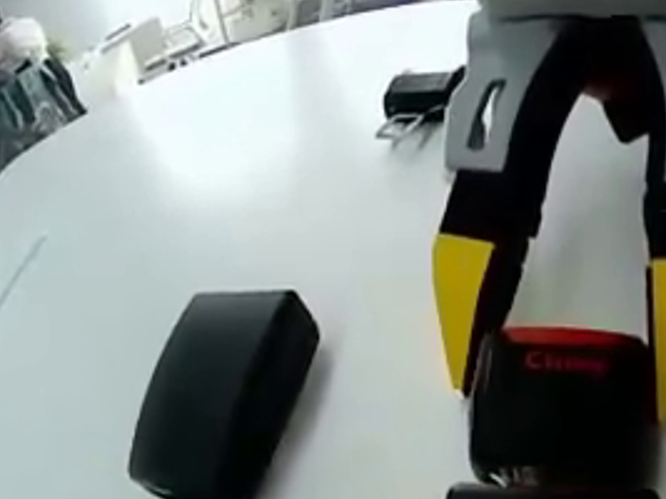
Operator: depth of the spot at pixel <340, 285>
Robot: roughly 22.0 cm
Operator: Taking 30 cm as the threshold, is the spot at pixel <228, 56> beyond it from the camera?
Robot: yep
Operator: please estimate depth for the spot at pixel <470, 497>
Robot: roughly 9.7 cm
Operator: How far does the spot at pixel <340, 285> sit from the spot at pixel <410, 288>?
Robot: roughly 3.1 cm
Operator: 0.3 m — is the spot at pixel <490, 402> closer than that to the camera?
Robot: yep
